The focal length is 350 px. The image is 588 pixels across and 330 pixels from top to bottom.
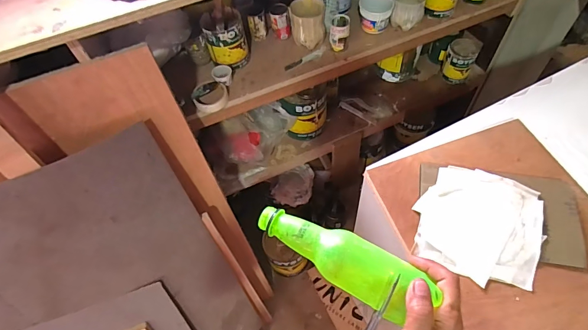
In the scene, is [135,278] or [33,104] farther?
[135,278]

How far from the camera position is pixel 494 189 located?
21.35 inches

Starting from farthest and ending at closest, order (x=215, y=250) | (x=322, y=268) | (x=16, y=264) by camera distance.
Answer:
(x=215, y=250)
(x=16, y=264)
(x=322, y=268)

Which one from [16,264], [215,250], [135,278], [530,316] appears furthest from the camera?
[215,250]

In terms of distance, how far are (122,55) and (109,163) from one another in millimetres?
212

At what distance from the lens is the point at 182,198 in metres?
0.848

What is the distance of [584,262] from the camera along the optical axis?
0.483 meters

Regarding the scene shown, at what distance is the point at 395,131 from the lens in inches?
65.95

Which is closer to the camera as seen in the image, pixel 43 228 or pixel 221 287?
pixel 43 228

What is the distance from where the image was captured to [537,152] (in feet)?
1.941

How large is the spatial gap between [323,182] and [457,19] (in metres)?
0.760

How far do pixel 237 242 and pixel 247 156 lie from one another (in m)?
0.270

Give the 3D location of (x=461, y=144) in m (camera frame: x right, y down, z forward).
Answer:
(0.298, -0.036, 0.610)

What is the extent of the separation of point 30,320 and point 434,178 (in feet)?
3.171

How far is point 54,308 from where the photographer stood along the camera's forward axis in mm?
861

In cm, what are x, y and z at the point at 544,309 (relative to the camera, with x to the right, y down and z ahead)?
(33.4, 19.2, 46.3)

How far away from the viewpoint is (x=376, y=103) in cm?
138.0

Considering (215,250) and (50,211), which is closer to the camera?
(50,211)

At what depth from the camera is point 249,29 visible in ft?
3.211

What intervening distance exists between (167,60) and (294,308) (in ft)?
3.111

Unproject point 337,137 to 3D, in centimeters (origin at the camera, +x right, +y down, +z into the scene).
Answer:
(15.7, -10.1, 126.0)

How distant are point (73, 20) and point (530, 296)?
81.5 cm

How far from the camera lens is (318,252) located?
1.182ft
